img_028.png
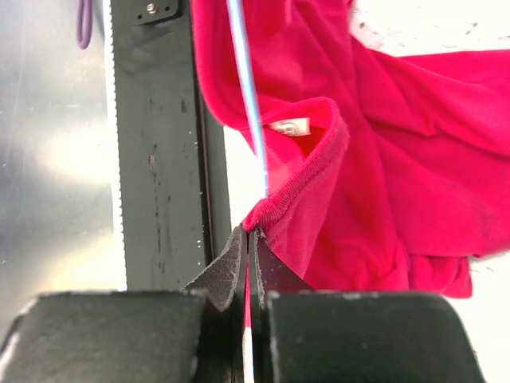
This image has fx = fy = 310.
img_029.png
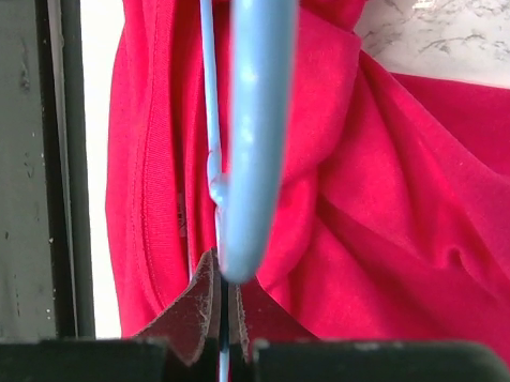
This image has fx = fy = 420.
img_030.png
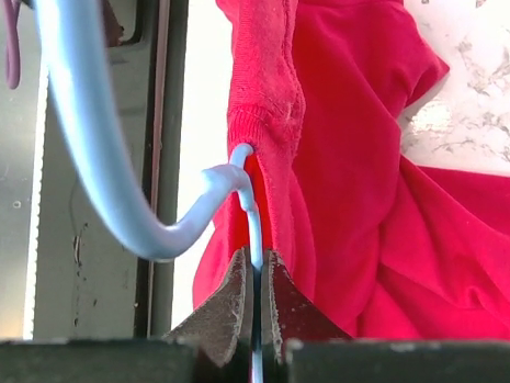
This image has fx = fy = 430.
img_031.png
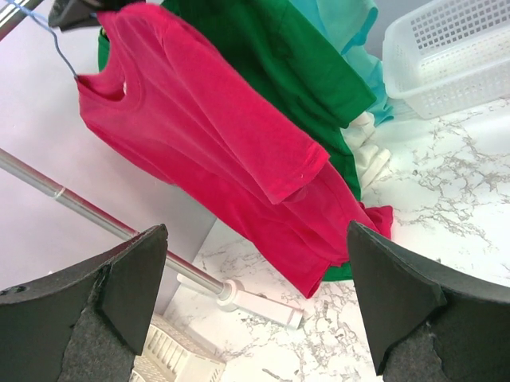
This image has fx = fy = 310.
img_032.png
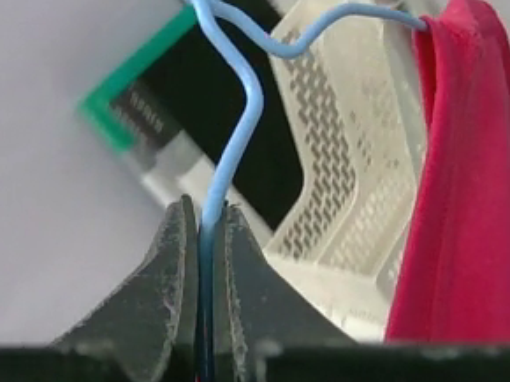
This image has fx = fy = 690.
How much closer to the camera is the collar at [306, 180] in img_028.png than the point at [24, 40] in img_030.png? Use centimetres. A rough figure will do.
28 centimeters.
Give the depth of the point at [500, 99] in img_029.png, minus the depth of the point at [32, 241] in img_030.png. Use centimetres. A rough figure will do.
-22 centimeters.
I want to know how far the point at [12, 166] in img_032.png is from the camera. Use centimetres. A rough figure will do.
83 centimeters.
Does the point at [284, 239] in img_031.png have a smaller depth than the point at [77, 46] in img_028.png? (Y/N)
N.
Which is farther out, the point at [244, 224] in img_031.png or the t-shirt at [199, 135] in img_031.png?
The point at [244, 224] in img_031.png.
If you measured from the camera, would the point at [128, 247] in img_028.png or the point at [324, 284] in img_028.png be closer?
The point at [324, 284] in img_028.png.
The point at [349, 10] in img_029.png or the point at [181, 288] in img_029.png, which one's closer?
The point at [349, 10] in img_029.png.
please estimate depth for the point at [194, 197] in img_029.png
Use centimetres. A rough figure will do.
20 centimeters.
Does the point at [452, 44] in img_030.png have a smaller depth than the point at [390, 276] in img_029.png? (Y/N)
N.
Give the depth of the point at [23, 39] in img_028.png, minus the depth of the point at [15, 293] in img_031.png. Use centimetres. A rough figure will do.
40 centimeters.
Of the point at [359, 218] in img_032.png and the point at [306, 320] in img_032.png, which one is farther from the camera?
The point at [359, 218] in img_032.png.
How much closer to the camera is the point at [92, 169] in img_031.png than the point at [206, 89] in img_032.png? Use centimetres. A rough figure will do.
20 centimeters.
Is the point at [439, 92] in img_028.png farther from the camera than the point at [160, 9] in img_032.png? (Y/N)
N.
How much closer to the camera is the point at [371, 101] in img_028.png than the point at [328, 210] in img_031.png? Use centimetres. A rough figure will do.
10 centimeters.
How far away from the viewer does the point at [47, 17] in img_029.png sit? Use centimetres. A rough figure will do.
26 centimeters.
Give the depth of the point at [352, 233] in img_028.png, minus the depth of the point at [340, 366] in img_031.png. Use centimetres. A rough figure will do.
-16 centimeters.
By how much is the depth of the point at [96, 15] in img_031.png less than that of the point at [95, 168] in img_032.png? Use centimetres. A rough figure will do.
58 centimeters.
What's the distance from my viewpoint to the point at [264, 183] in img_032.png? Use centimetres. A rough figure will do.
88 centimeters.
